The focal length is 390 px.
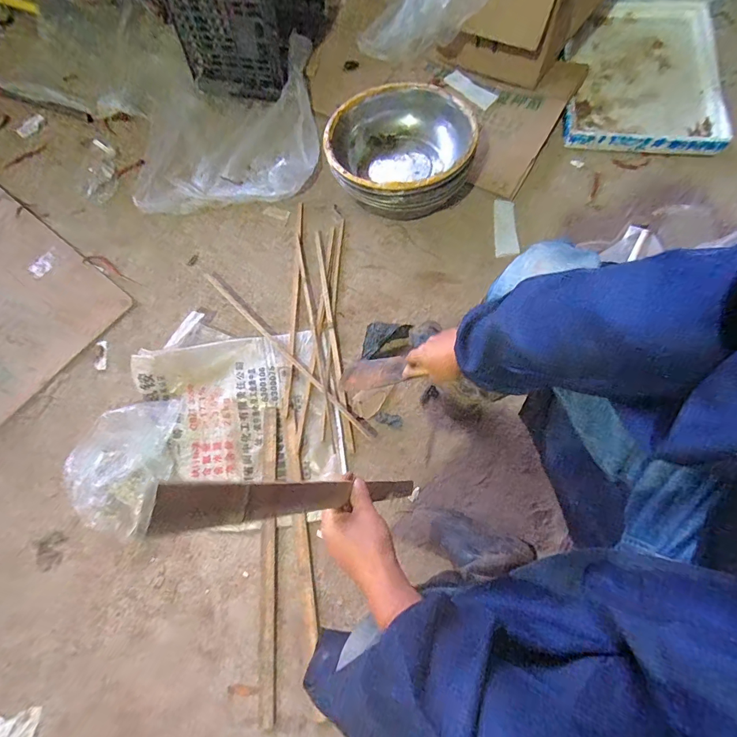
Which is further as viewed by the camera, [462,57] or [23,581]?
[462,57]

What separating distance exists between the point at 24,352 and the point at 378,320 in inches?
34.66

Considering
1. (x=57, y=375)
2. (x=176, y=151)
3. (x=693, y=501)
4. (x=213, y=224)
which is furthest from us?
(x=176, y=151)

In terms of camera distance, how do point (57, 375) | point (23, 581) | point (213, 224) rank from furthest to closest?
point (213, 224) > point (57, 375) > point (23, 581)

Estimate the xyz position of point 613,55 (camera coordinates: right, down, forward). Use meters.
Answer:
(0.784, -1.002, 1.245)

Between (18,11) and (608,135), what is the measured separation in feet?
6.292

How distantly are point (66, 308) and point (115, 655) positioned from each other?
80.9cm

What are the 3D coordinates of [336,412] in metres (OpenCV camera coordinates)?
(-0.074, 0.103, 0.904)

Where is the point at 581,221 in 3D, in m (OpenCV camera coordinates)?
(0.603, -0.416, 1.101)

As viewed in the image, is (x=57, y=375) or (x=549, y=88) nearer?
(x=57, y=375)

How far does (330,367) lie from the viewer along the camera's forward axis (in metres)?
0.942

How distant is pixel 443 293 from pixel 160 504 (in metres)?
0.902

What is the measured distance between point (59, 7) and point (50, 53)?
16.8 centimetres

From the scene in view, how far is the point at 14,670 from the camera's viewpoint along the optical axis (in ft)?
2.524

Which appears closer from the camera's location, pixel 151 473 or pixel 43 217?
pixel 151 473

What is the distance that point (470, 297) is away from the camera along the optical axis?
102.3 centimetres

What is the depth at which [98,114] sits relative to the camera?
1.187m

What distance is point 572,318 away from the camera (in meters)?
0.379

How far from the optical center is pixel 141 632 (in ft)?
2.537

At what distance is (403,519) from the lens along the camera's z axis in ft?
2.784

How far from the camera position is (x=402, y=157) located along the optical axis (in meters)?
1.081

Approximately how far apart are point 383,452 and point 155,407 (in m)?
0.516

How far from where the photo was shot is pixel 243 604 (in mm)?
810
